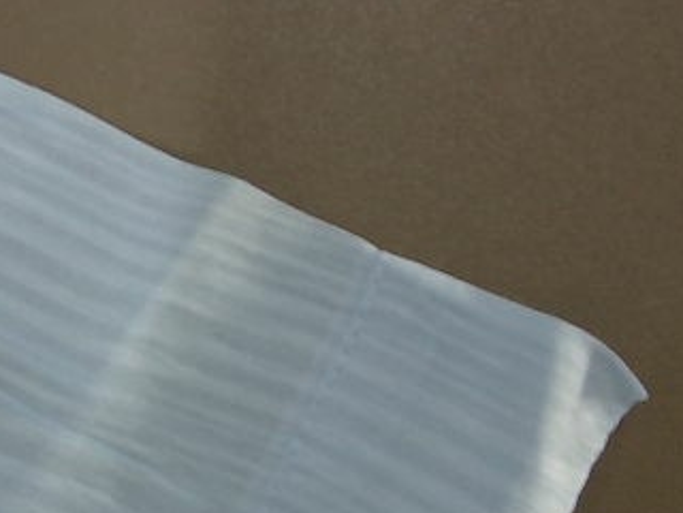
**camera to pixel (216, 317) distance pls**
Roughly 16.3 centimeters from the viewpoint.

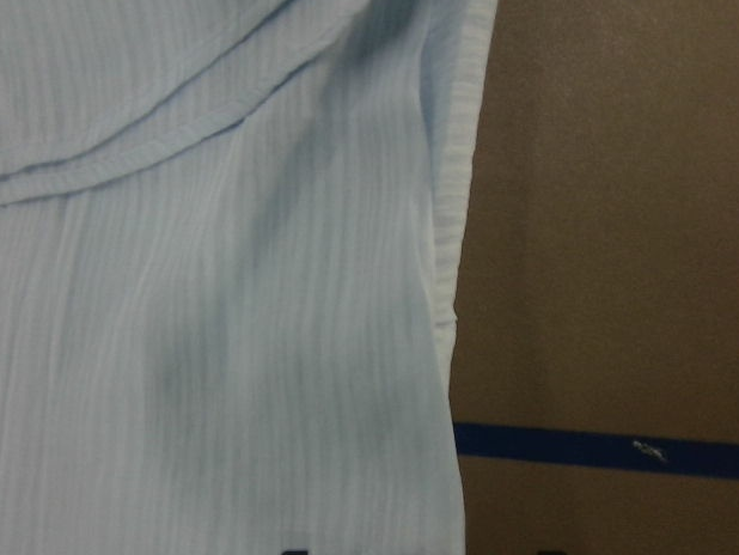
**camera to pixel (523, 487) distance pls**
Roughly 16.1 centimeters from the viewpoint.

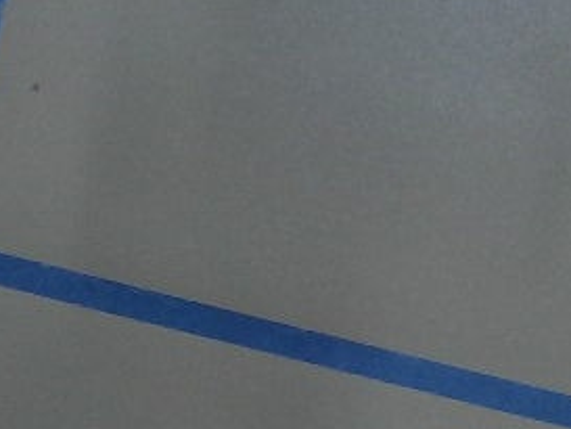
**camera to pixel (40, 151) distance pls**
Roughly 30.6 centimeters from the viewpoint.

